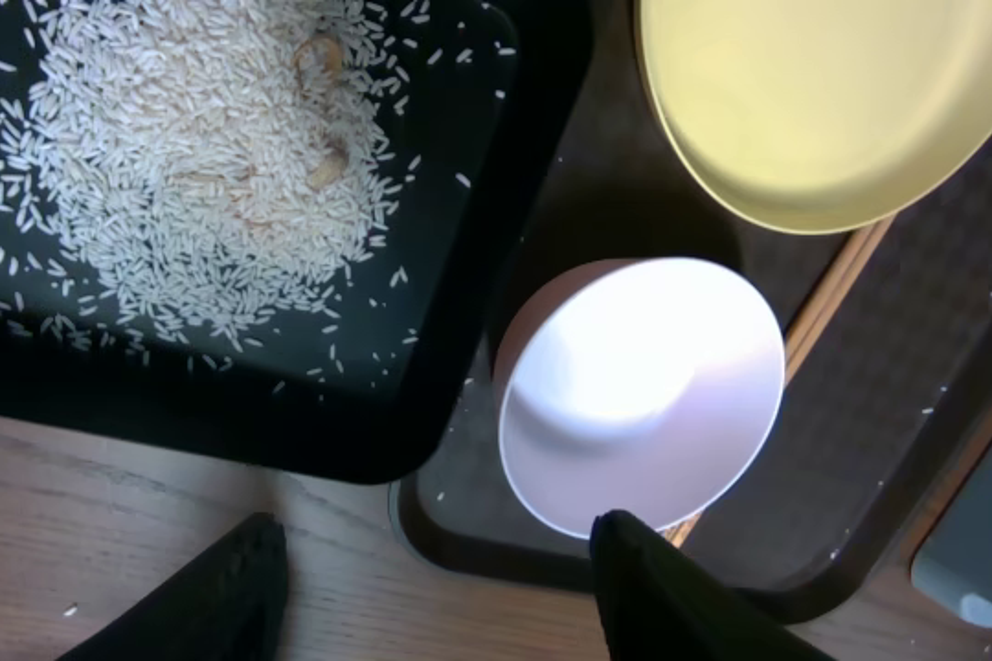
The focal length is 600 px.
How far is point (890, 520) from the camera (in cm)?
33.9
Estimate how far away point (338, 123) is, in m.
0.21
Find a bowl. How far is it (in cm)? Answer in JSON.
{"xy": [640, 377], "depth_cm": 27.3}
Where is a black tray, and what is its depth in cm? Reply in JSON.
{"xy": [349, 428], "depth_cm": 24.8}
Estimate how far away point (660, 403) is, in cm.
27.8
